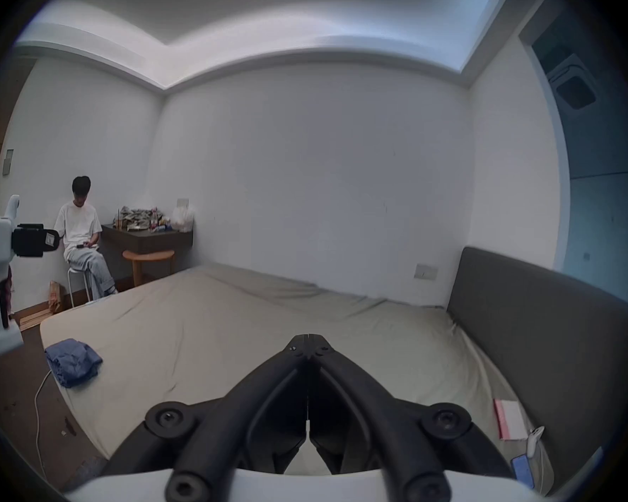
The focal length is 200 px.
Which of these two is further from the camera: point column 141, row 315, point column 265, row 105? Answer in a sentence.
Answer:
The more distant is point column 265, row 105.
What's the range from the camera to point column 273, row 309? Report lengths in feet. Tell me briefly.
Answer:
3.4 feet or so.
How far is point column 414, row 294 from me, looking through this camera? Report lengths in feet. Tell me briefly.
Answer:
About 4.4 feet.
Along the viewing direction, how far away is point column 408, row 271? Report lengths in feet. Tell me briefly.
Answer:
Roughly 4.4 feet from the viewpoint.
